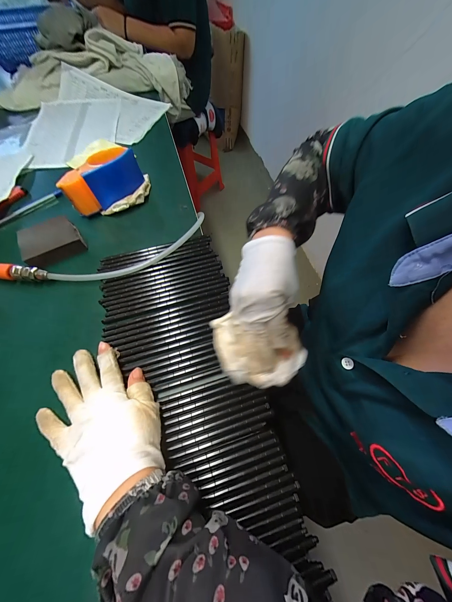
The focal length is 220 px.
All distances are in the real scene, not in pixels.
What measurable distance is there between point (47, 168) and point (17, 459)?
54.3 centimetres

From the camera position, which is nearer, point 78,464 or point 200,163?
point 78,464

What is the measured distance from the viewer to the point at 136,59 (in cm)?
63.4

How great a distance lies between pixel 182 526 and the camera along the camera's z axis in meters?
0.15

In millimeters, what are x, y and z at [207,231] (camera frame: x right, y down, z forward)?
(-117, -447, 1398)

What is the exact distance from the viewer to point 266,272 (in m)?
0.22

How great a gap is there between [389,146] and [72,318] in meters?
0.41

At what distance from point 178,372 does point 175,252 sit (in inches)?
7.24

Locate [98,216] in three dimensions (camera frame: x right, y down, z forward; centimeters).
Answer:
(-22.8, -15.1, 39.1)

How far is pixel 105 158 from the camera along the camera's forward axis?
414 millimetres

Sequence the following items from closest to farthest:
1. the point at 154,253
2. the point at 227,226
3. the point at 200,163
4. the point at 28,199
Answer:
1. the point at 154,253
2. the point at 28,199
3. the point at 227,226
4. the point at 200,163

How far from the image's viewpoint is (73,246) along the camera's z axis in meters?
0.34

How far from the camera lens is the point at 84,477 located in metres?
0.19

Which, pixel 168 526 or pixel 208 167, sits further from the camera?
pixel 208 167

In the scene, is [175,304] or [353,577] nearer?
[175,304]

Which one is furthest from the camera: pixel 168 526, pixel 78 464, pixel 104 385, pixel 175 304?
pixel 175 304

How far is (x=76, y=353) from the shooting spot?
26.6cm

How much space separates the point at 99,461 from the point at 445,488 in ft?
0.81

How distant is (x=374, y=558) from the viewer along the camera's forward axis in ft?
1.41

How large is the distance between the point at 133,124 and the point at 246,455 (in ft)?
2.35

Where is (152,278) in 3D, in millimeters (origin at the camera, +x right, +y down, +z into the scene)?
(-108, -33, 322)

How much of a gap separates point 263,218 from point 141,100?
66.1 centimetres

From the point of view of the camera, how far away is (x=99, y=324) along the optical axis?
291mm
